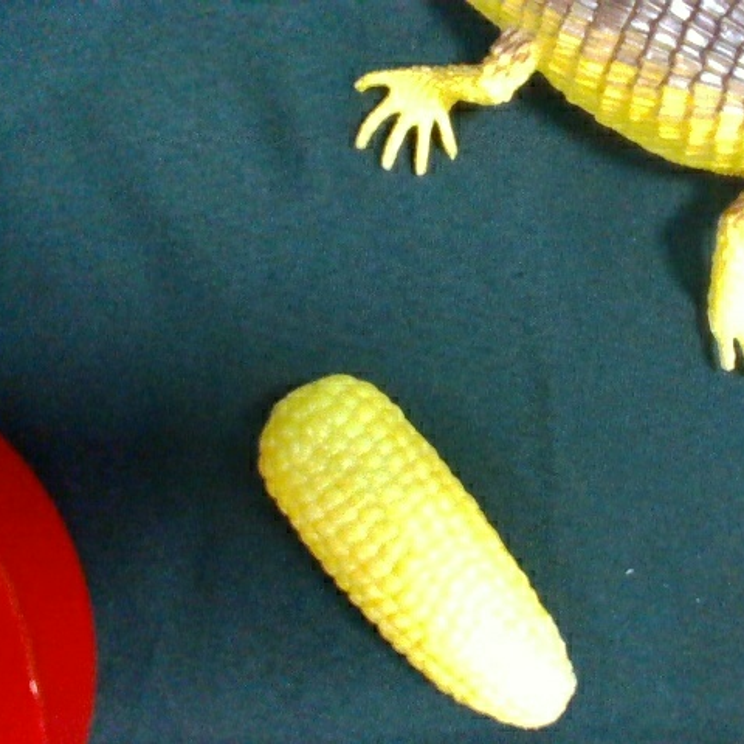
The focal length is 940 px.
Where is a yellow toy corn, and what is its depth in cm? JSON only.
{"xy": [416, 547], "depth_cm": 19.9}
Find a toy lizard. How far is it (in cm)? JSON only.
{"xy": [710, 78], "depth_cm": 19.6}
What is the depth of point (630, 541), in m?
0.227
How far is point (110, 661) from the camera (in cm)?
22.9
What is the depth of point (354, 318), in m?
0.228
